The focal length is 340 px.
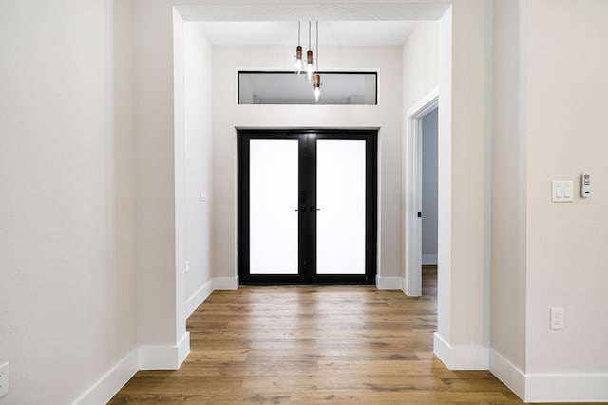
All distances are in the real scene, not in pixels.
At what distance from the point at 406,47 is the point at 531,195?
2886 millimetres

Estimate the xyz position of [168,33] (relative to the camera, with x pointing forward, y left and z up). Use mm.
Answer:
(2260, 911, 1138)

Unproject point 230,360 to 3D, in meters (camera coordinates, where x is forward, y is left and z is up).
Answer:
(2.36, 0.52, -1.12)

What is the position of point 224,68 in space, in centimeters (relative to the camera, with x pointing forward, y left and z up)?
(425, 100, 170)

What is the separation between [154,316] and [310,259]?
8.21ft

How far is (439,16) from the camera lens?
7.85 ft

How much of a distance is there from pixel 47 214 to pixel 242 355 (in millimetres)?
1594

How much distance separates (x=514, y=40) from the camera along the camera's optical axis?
2.03 meters

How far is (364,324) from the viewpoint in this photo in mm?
3064

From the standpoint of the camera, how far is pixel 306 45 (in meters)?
4.23

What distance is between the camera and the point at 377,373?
2.20 meters

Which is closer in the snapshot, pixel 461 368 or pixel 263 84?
pixel 461 368

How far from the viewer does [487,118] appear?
2.27 meters

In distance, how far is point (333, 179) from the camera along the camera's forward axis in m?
4.50

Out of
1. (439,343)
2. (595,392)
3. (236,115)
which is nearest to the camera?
(595,392)

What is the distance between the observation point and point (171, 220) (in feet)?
7.47

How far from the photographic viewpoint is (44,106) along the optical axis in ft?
4.76

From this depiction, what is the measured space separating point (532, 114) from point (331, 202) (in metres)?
2.81

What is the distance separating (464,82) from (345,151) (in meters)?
2.28

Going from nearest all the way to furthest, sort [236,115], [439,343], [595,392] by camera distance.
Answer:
[595,392], [439,343], [236,115]

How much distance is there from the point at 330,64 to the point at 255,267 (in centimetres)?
284

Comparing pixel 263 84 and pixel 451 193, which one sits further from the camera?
pixel 263 84

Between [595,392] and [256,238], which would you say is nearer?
[595,392]
